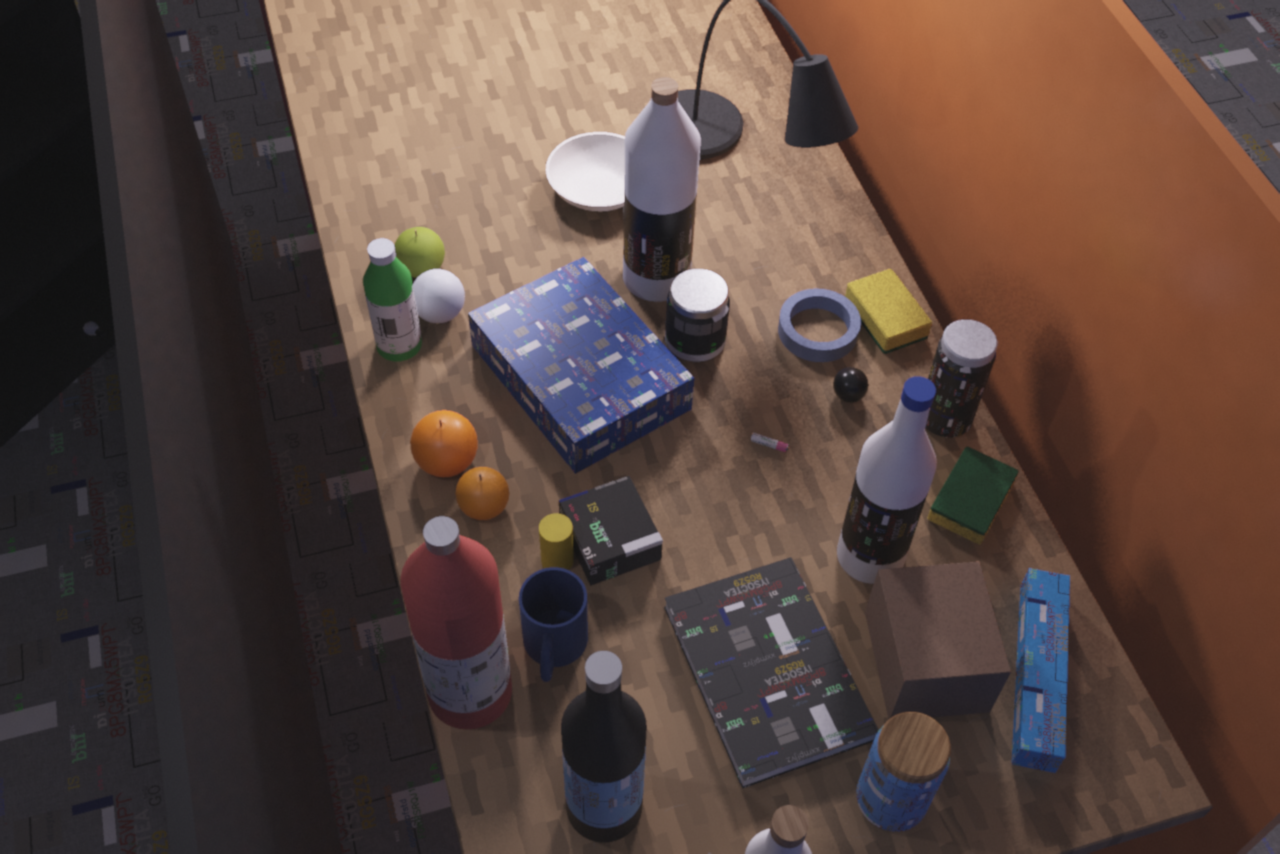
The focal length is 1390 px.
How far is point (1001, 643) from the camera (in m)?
1.38
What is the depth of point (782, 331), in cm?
171.8
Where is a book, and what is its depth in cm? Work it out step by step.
Position in the image: (769, 672)
Edge pixels: (731, 576), (812, 763)
Span in pixels = sqrt((812 - 731)^2 + (763 - 576)^2) = 204 px
True span: about 22.2 cm
Depth = focal length * true span / span in pixels = 1390 * 22.2 / 204 = 151.3 cm
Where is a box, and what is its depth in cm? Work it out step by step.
Position in the image: (936, 640)
Edge pixels: (920, 566), (953, 714)
Span in pixels = sqrt((953 - 920)^2 + (714 - 566)^2) = 152 px
True span: about 15.4 cm
Depth = focal length * true span / span in pixels = 1390 * 15.4 / 152 = 140.8 cm
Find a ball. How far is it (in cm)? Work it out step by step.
Position in the image: (438, 296)
Edge pixels: (435, 269), (444, 322)
Span in pixels = sqrt((444 - 435)^2 + (322 - 269)^2) = 54 px
True span: about 6.6 cm
Depth = focal length * true span / span in pixels = 1390 * 6.6 / 54 = 169.9 cm
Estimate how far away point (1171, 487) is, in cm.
150.8
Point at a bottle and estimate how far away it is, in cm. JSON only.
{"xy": [391, 303], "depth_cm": 161.6}
